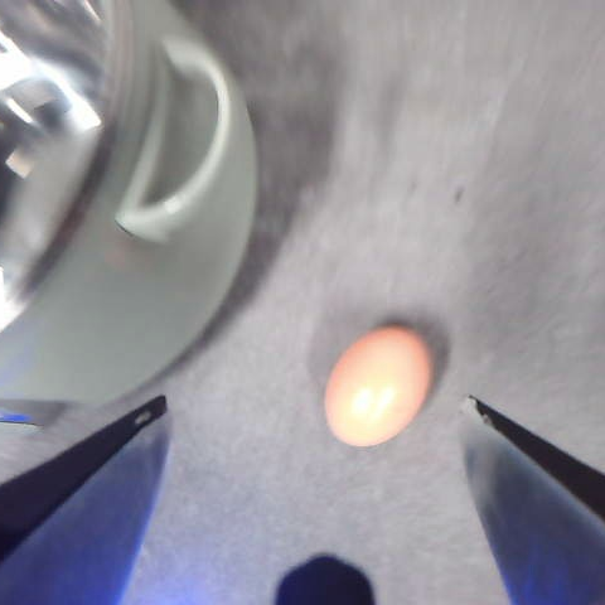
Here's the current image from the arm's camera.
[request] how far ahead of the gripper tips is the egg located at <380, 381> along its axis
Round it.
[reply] 11 cm.
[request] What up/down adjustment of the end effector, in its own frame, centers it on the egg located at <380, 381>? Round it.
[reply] 5 cm down.
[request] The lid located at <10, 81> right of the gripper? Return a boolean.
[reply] False
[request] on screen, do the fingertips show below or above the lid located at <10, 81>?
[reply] Below.
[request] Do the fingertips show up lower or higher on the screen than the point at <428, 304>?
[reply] Lower.
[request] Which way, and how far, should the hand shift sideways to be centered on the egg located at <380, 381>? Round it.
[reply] 3 cm to the right.
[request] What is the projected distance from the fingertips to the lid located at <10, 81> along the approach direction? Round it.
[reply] 23 cm.
